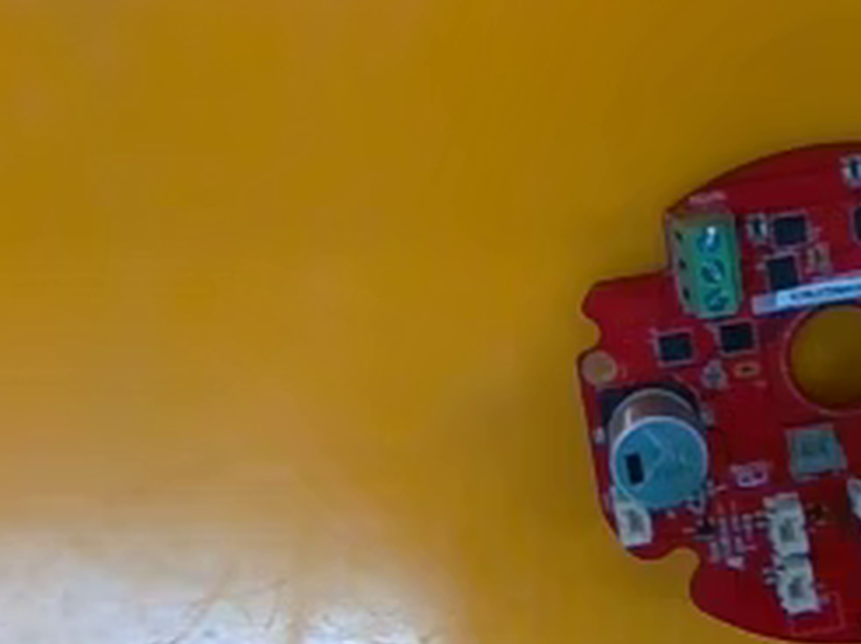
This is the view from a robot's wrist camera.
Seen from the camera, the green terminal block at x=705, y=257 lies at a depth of 22.7 cm.
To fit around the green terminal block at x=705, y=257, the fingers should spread 1.1 cm.
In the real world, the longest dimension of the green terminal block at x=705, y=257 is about 1.7 cm.
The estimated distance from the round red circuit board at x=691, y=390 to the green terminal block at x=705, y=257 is 2.7 cm.
